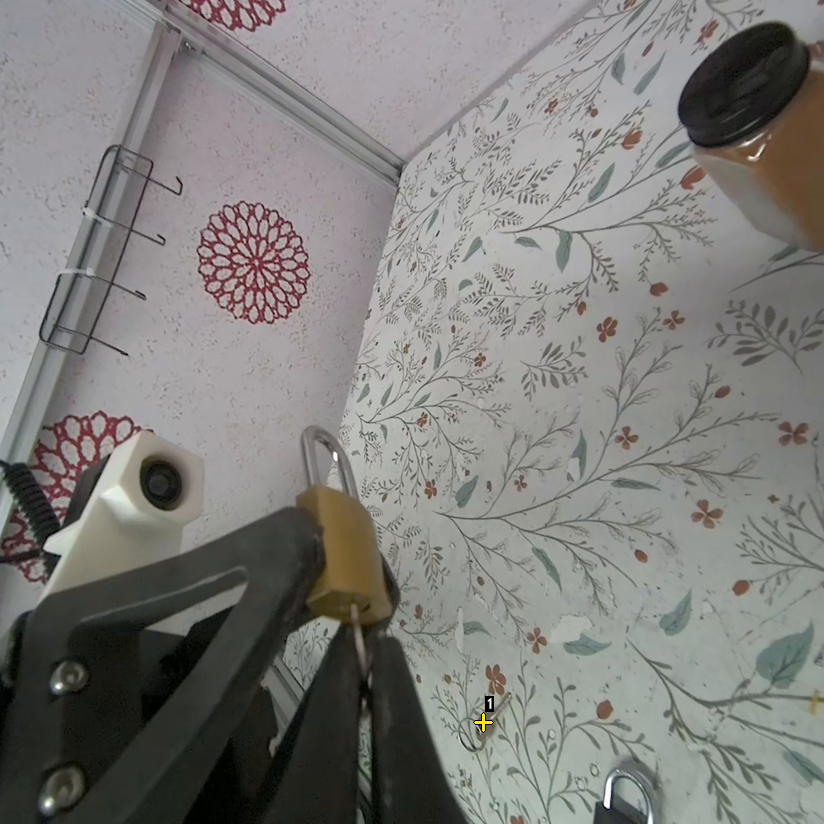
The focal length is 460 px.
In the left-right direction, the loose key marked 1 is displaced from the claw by 3 inches right.
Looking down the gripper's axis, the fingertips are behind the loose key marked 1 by 5 inches.
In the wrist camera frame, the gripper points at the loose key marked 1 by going down.
